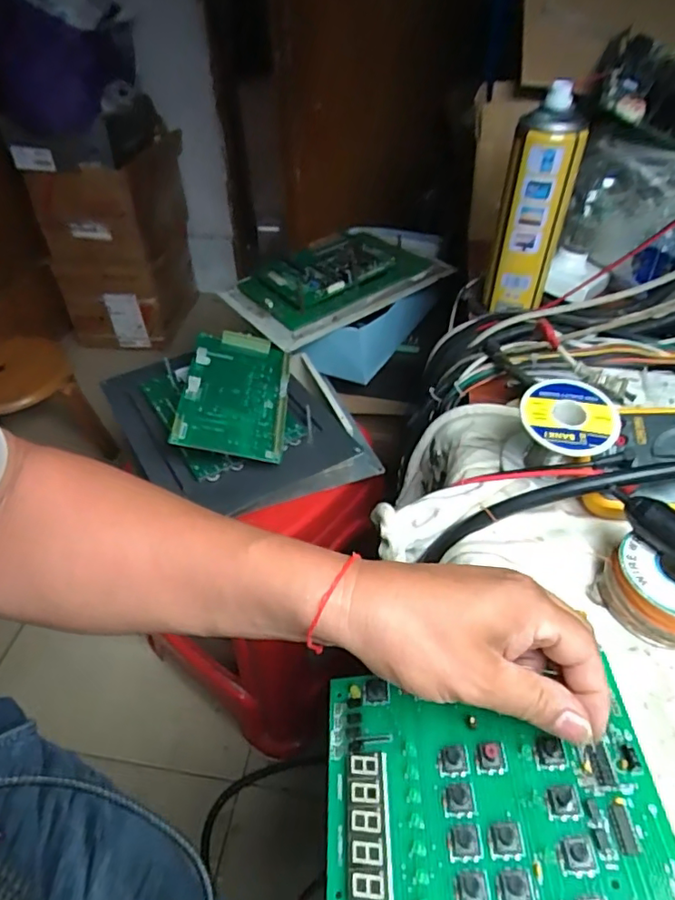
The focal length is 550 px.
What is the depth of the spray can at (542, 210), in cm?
56.2
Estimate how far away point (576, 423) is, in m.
0.38
